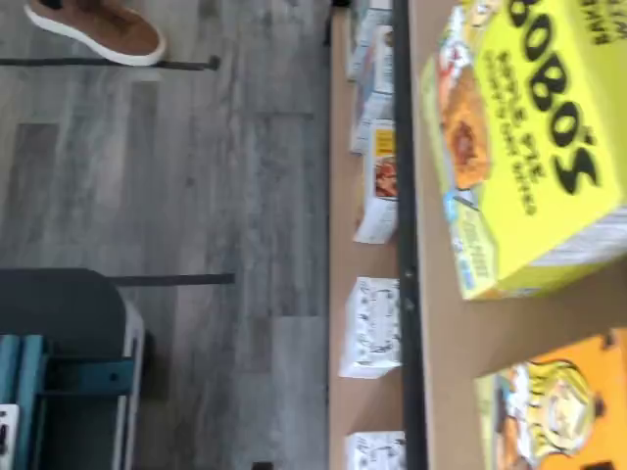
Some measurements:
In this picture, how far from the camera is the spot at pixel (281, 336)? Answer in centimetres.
106.4 centimetres.
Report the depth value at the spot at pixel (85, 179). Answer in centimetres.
114.4 centimetres.
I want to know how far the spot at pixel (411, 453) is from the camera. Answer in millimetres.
361 millimetres.
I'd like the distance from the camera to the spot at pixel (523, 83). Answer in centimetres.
26.3 centimetres.
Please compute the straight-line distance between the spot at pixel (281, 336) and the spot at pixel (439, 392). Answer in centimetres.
75.1 centimetres.
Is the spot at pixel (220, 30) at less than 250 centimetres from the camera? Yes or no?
Yes.
